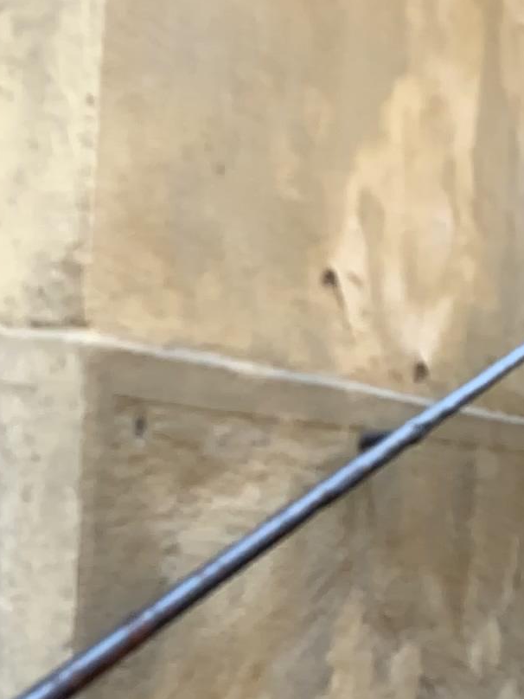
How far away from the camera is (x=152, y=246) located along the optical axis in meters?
1.46

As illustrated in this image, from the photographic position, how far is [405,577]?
6.82ft

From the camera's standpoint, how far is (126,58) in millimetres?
1422

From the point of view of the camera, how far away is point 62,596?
128 cm

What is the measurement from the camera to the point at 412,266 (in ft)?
7.16

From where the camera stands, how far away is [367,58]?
6.67 feet

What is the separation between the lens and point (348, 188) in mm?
1947

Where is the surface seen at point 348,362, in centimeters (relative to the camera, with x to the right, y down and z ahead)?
(12, 2, 193)

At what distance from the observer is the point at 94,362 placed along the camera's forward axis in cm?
132

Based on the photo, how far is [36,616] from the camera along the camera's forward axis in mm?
1276

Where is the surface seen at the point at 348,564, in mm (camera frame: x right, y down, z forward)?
(118, 297, 1878)
